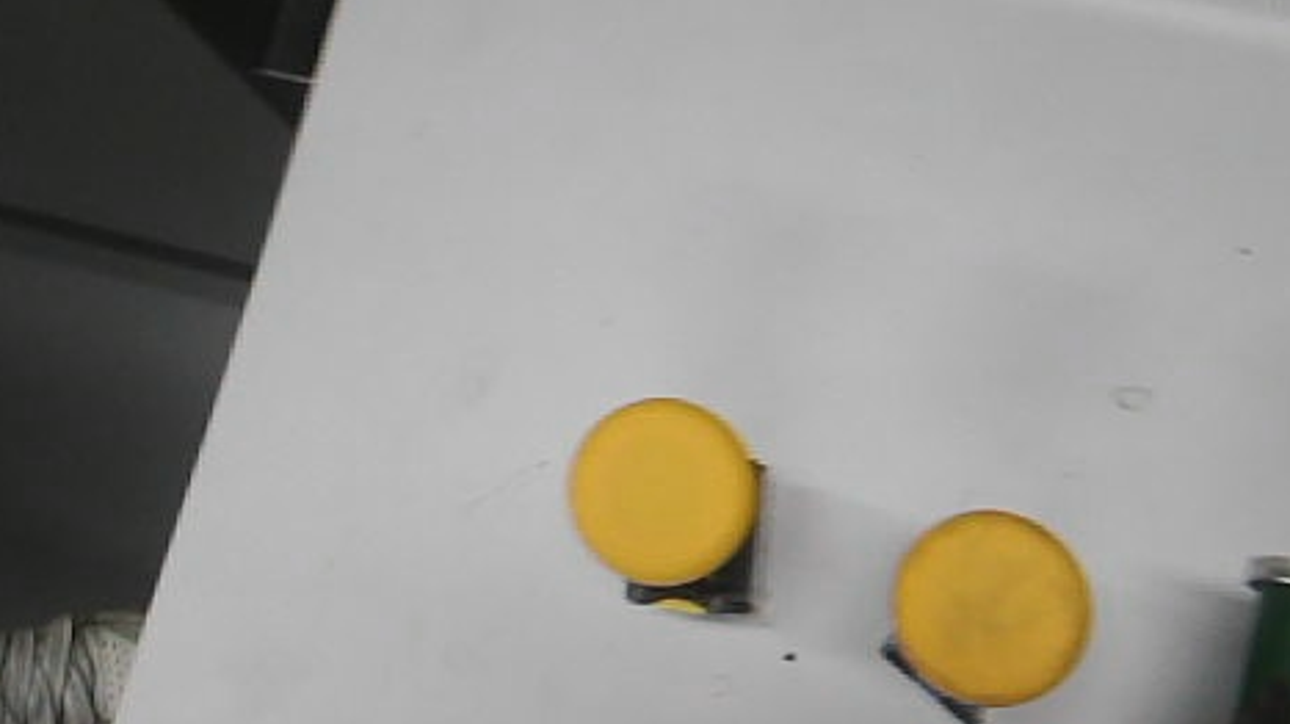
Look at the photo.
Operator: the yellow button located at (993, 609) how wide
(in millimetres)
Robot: Around 38 mm across.
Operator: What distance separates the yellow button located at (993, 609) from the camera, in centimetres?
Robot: Roughly 26.2 cm.
